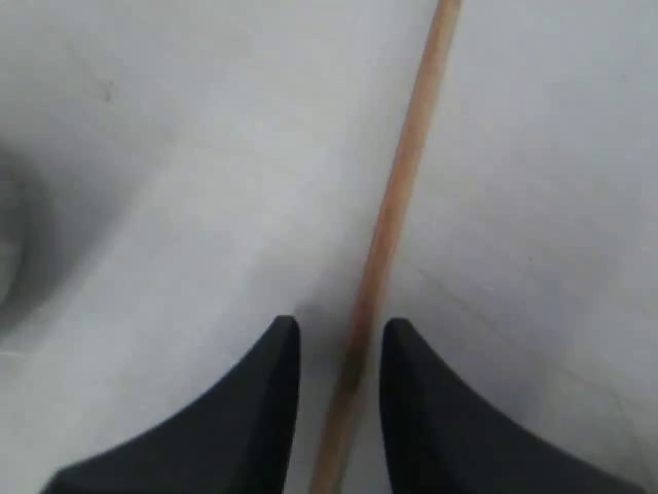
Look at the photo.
**Question:** distance camera the spot at pixel (487, 177)
**Answer:** 14.4 cm from the camera.

**Question:** how far apart the spot at pixel (318, 221) and the spot at pixel (341, 371)
**Answer:** The distance is about 4.1 cm.

**Question:** The spot at pixel (341, 371) — depth?
**Answer:** Maybe 13.4 cm.

**Question:** How far from the camera would you say the spot at pixel (516, 94) is?
**Answer:** Maybe 14.7 cm.

**Question:** How far off is the spot at pixel (318, 221) from whoever took this picture?
**Answer:** I'd estimate 14.4 cm.

**Question:** From this vantage point, how far off is the spot at pixel (344, 124)?
**Answer:** Depth: 14.7 cm.

**Question:** From this vantage point, how far off is the spot at pixel (329, 273)?
**Answer:** 14.2 cm, roughly.

**Question:** What's the distance from my viewpoint to the spot at pixel (348, 248)?
**Answer:** It's about 14.3 cm away.

